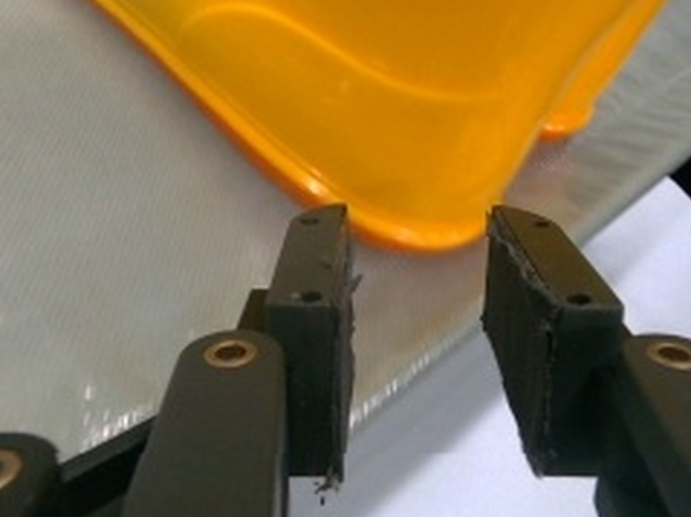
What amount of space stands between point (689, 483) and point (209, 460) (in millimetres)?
45

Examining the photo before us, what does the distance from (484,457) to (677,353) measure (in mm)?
293

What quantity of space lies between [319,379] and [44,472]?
34 mm

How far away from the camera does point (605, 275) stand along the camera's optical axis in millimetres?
454

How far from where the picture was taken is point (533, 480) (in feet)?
1.16

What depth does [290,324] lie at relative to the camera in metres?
0.08

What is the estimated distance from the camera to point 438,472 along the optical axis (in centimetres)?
33.4

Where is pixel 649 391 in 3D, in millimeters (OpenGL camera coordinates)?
(34, -15, -68)

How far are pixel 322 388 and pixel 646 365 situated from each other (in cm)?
4.1

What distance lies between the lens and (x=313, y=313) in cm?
8.2

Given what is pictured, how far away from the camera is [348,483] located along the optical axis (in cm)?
31.5

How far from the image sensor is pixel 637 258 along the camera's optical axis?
476 millimetres

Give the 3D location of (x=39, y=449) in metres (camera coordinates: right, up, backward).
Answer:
(-0.030, -0.019, -0.064)

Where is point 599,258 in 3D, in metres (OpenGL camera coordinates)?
(0.191, 0.000, -0.460)

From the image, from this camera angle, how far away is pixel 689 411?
0.210ft

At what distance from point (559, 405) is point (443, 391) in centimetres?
28.6

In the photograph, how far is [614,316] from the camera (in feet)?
0.25
